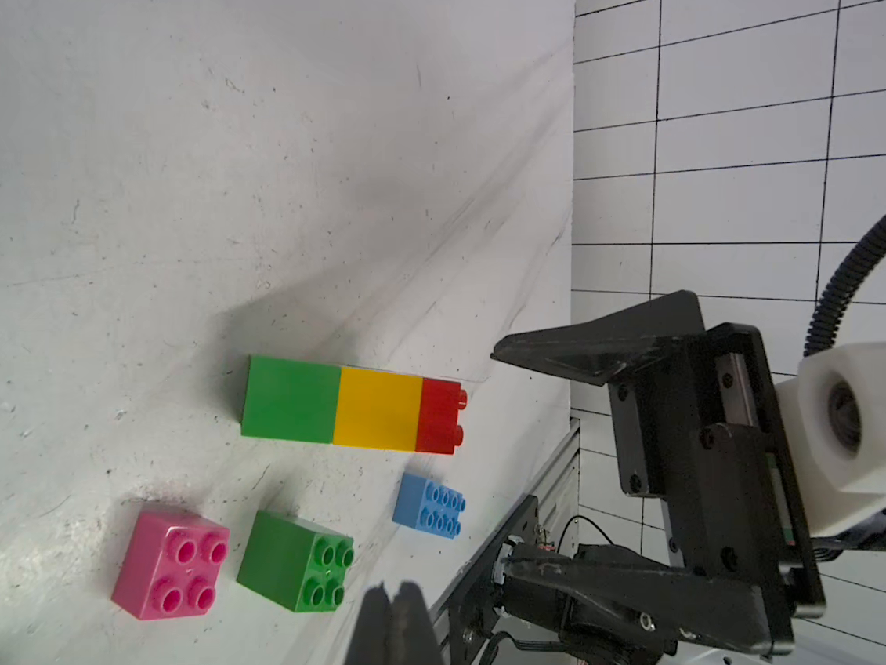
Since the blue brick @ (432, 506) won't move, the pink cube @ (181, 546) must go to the right in the image to meet it.
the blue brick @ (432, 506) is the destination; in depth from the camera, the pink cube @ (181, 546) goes farther
